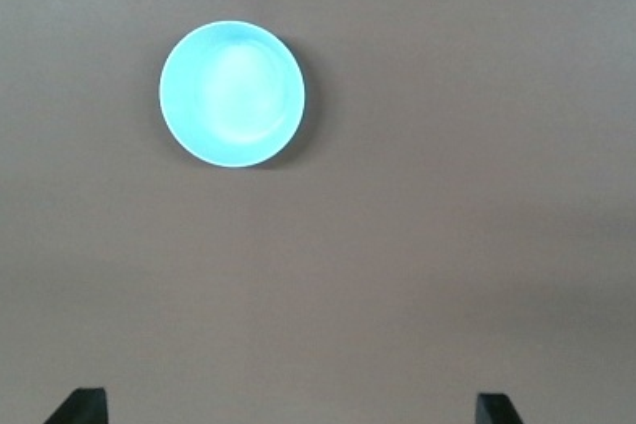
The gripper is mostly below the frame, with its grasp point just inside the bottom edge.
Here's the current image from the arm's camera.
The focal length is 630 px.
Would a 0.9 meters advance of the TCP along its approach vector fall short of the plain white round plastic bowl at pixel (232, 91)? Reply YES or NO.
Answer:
NO
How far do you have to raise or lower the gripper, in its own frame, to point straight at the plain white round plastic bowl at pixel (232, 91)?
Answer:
Up: 91 millimeters
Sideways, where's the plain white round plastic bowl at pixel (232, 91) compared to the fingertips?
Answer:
Left: 80 millimeters
